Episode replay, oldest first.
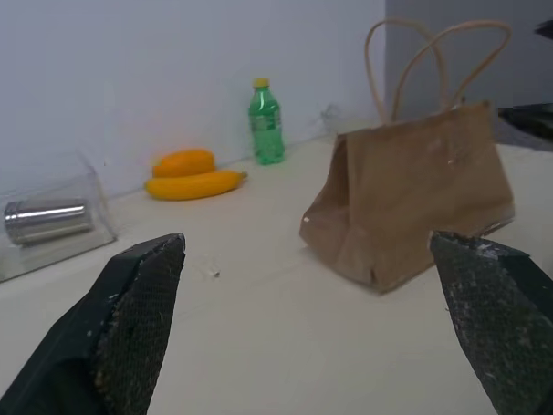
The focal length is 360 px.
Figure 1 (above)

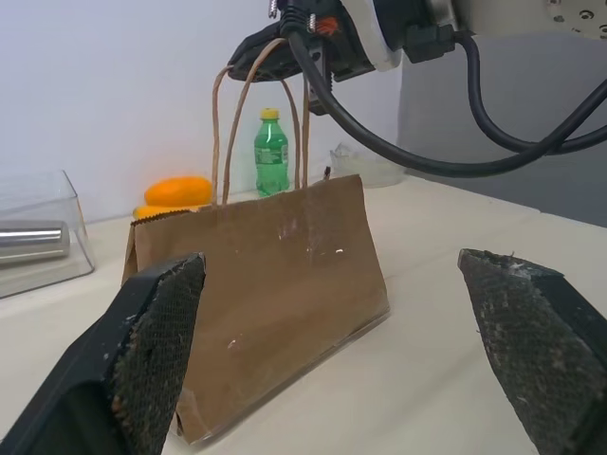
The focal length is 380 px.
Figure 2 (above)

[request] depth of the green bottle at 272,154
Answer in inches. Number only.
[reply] 26.3
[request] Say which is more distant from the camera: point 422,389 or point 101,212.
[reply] point 101,212
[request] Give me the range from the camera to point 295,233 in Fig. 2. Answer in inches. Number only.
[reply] 11.5
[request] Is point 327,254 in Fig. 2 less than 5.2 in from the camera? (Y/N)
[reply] N
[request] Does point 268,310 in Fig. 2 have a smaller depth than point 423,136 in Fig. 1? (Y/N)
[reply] Y
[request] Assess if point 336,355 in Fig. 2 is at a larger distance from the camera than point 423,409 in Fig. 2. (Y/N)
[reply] Y
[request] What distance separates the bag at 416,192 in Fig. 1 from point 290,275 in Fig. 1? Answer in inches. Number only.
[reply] 5.7
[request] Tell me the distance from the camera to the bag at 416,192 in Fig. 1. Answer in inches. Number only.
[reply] 12.8
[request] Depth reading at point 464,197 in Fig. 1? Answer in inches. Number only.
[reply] 14.0
